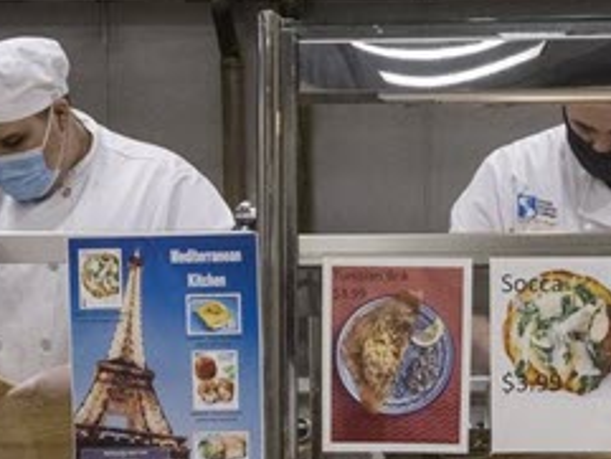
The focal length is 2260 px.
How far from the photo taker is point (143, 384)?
2.87 metres

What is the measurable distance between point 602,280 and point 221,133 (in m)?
2.99

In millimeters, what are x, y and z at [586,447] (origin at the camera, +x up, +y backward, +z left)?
(-273, -2813, -353)

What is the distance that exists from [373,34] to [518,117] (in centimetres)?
57

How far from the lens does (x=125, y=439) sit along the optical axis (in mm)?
2881

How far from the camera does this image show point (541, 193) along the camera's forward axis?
3.67m

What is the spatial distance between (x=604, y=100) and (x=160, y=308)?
614 millimetres

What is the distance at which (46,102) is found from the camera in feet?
13.3

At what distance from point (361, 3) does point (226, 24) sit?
0.34m

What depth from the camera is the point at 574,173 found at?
373 centimetres

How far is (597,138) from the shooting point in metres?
3.63

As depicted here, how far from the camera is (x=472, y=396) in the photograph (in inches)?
112

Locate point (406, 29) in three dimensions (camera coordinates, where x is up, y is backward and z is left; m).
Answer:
(0.24, -2.77, -0.12)

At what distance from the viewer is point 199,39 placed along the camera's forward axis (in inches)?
225

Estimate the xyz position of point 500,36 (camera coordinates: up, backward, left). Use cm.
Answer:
(23, -274, -24)

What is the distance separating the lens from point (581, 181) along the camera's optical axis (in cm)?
372
